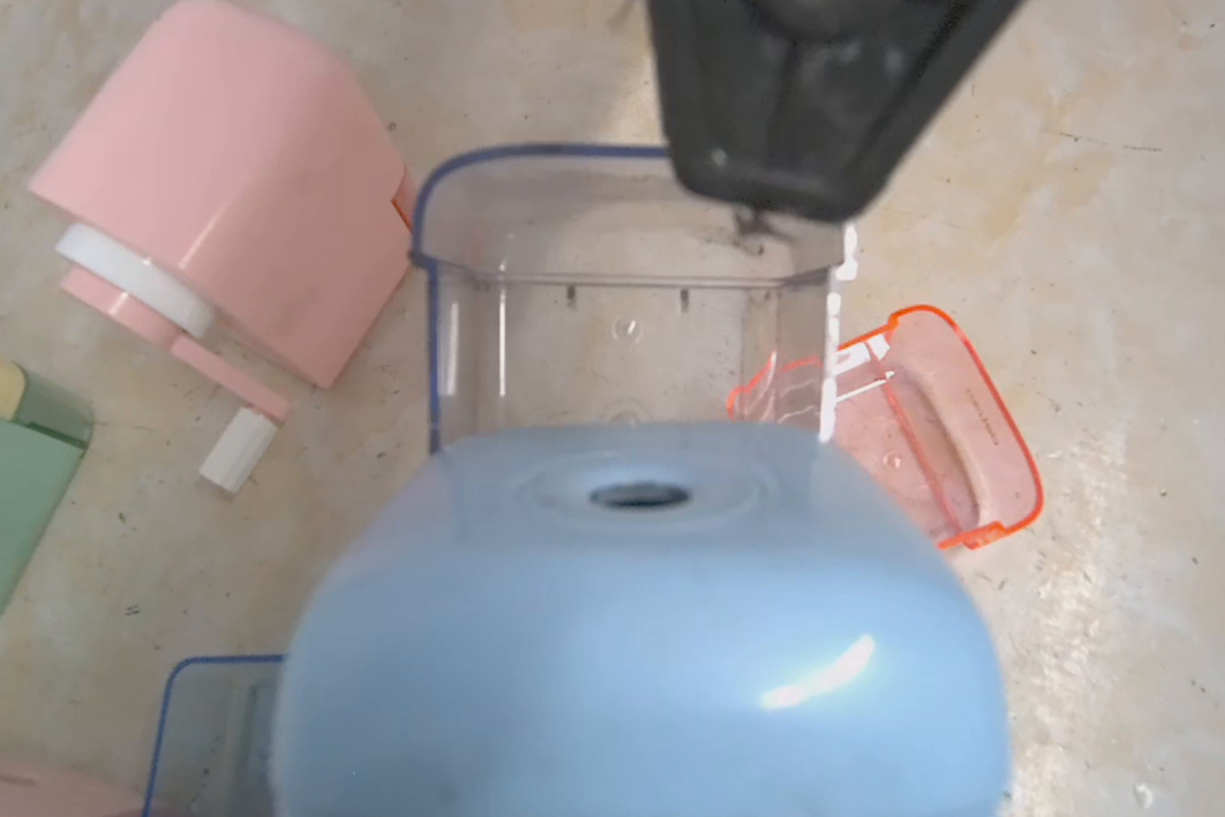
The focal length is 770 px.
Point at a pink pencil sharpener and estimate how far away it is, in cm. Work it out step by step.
Location: (226, 171)
Edges: (130, 330), (354, 78)
Span in pixels = √((354 - 130)² + (330 - 78)²) = 337 px
Real span ≈ 7.2 cm
Depth = focal length × real span / span in pixels = 770 × 7.2 / 337 = 16.5 cm
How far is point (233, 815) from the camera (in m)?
0.185
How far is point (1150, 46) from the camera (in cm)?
25.6
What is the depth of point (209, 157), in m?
0.167
